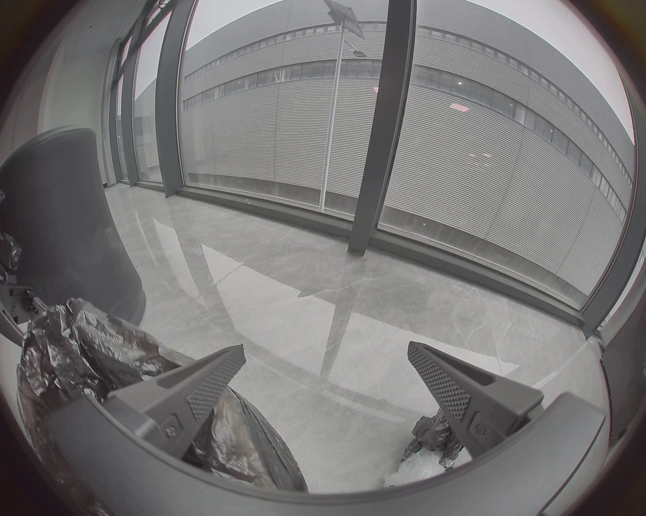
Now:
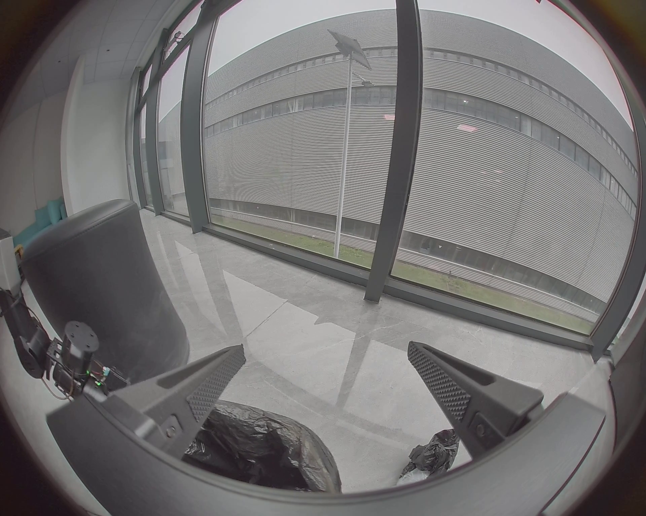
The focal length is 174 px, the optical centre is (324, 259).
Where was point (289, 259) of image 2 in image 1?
[265, 214]
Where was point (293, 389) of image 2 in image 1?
[260, 347]
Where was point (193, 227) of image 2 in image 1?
[167, 192]
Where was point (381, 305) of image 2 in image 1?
[367, 257]
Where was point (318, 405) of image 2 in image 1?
[291, 367]
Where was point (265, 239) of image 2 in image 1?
[241, 195]
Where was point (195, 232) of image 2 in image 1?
[168, 196]
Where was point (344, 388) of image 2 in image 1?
[324, 345]
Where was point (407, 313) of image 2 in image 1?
[395, 266]
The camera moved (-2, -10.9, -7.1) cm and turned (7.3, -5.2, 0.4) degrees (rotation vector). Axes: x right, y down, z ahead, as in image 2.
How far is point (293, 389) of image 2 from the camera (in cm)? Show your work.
Match in image 1: (260, 347)
Lens distortion: too large to triangulate
Estimated depth ≈ 36.0 cm
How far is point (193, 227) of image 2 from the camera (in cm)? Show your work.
Match in image 1: (167, 192)
Lens distortion: too large to triangulate
Estimated depth ≈ 117.8 cm
